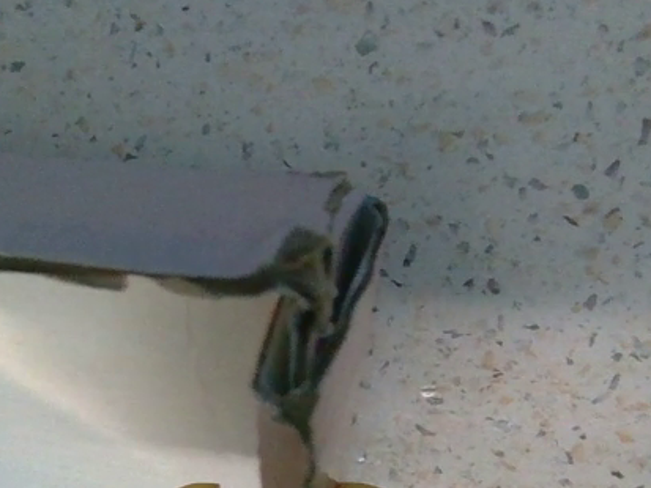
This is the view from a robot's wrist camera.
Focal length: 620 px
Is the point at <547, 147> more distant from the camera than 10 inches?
No

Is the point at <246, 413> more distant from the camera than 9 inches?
No

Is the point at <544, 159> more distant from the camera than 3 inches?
Yes

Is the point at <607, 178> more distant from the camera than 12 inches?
No

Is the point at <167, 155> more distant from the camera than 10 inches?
No

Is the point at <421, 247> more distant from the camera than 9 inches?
No

